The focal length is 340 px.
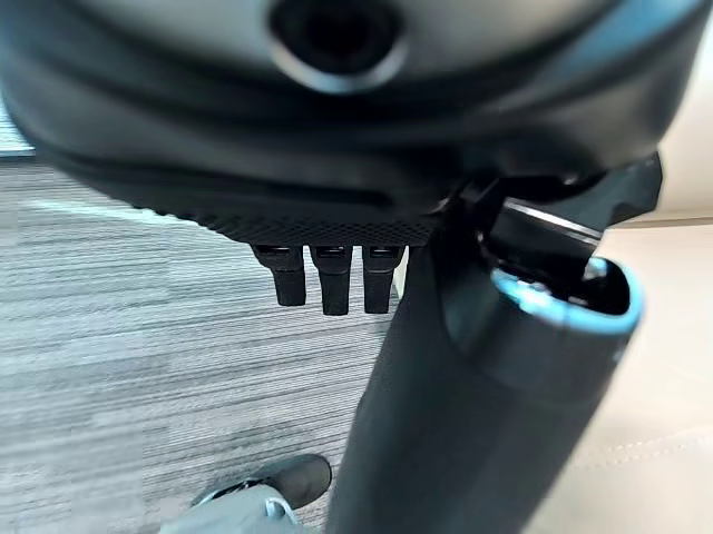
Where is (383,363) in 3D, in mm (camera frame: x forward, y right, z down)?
(85, 3, 21)

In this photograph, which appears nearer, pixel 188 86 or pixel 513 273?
pixel 188 86

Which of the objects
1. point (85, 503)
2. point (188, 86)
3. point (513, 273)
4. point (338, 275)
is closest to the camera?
point (188, 86)

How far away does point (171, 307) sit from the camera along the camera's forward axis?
659 millimetres

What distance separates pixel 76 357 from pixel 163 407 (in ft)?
0.602

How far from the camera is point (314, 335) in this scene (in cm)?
67.6

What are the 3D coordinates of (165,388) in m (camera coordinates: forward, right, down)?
(0.585, -0.359, 0.188)

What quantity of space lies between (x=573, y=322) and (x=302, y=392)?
61.1cm

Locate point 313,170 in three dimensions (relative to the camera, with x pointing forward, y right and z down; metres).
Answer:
(0.056, -0.010, -0.018)

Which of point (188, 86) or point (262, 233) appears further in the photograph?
point (262, 233)

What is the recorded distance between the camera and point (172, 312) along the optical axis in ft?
2.150

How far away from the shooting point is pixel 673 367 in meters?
0.239

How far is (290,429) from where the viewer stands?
0.580 meters

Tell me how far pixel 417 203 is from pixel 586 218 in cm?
3.2

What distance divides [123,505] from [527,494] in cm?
65.7

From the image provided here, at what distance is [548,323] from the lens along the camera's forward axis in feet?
0.199

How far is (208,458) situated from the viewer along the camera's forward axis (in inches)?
21.39

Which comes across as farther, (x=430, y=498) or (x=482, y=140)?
(x=430, y=498)

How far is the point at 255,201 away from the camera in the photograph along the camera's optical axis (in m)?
0.061

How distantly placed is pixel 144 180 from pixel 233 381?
624 mm

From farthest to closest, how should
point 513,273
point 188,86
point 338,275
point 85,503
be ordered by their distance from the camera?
point 85,503 → point 338,275 → point 513,273 → point 188,86

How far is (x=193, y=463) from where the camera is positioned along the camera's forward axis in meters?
0.538

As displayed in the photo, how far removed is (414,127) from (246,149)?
0.085ft
